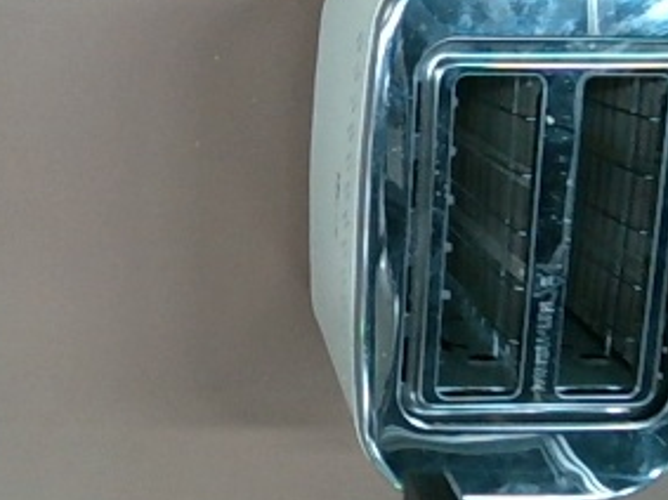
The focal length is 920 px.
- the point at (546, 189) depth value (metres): 0.394
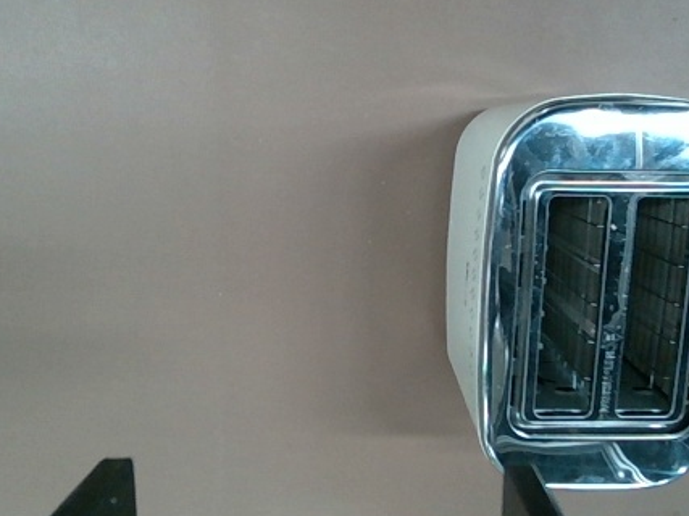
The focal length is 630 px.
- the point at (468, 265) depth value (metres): 0.426
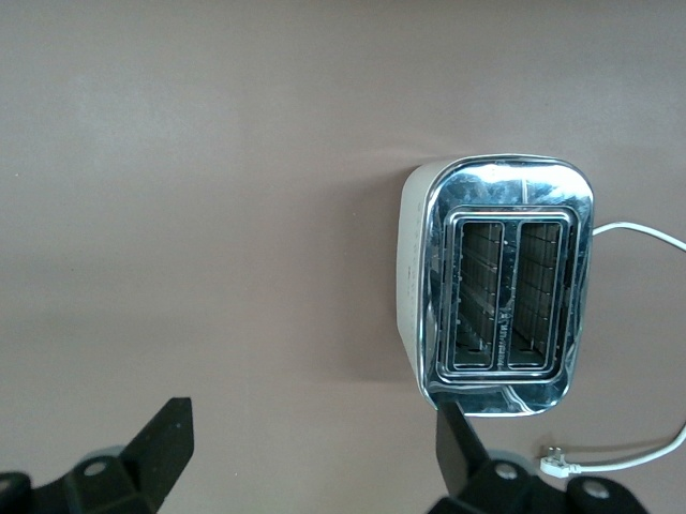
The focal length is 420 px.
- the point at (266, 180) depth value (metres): 0.531
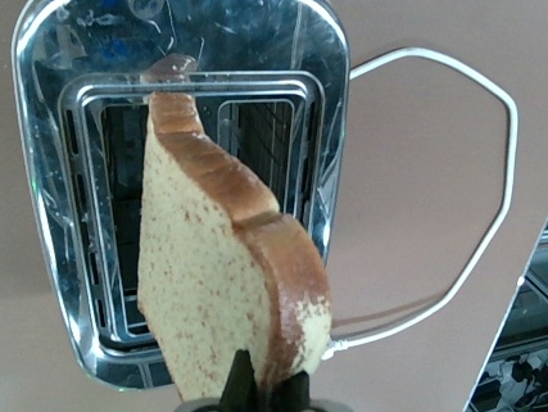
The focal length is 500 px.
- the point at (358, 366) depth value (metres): 0.670
